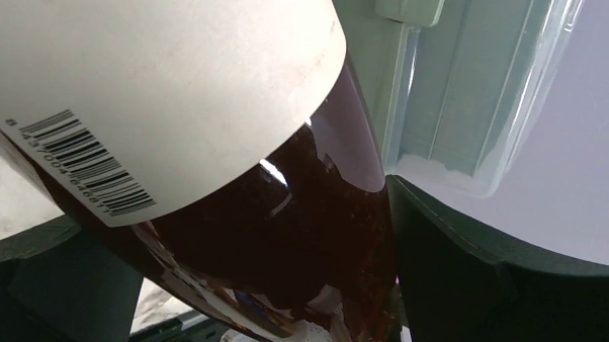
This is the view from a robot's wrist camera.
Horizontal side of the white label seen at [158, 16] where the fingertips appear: right
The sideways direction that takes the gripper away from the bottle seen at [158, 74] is right.
